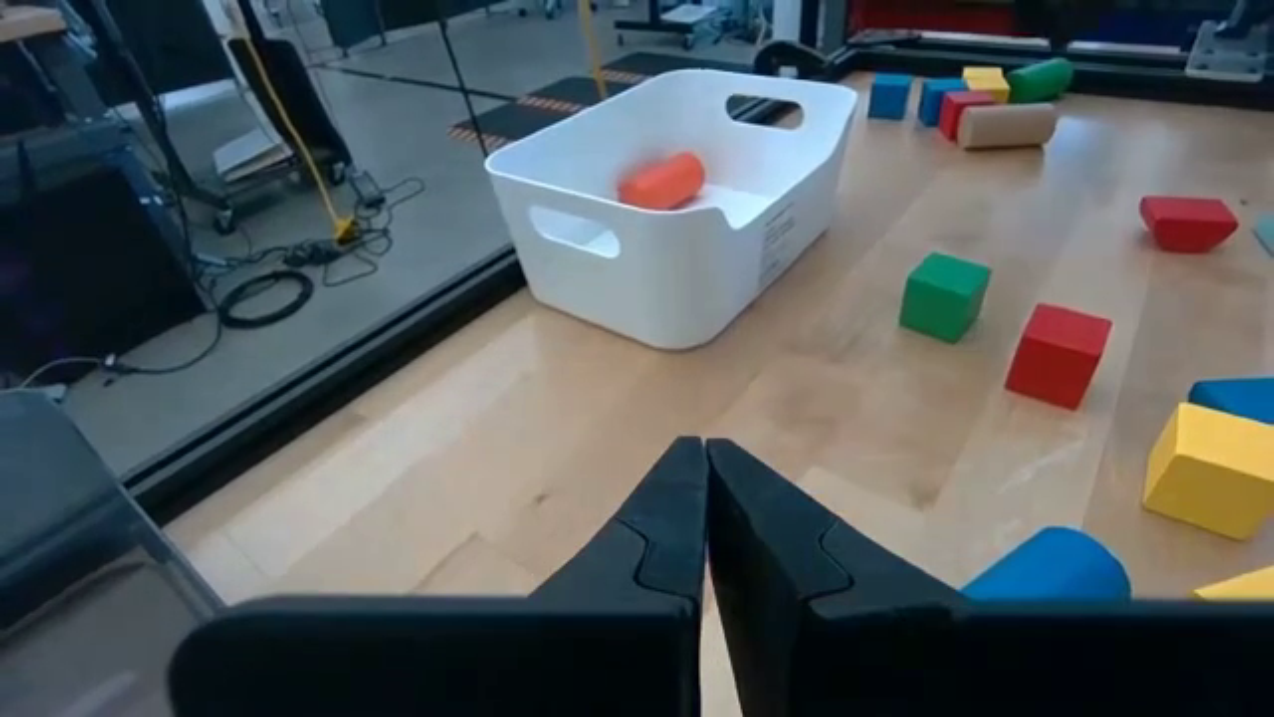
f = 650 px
### Let's figure out how wide the green cube @ (948, 279) is.
a. 3.5 cm
b. 2.4 cm
c. 7.1 cm
d. 5.0 cm
a

### Determine the physical width of the white bin.
a. 31.5 cm
b. 20.1 cm
c. 12.8 cm
b

### I'm wondering how far the white bin @ (657, 275) is from the blue cylinder @ (1060, 568).
a. 12.9 cm
b. 19.1 cm
b

### Of the green cube @ (948, 279) and the blue cylinder @ (1060, 568), which lies nearer to the camera?
a. the green cube
b. the blue cylinder
b

### Estimate the camera's range to the red cube @ (1063, 337).
a. 13.5 cm
b. 26.9 cm
c. 53.4 cm
d. 6.8 cm
b

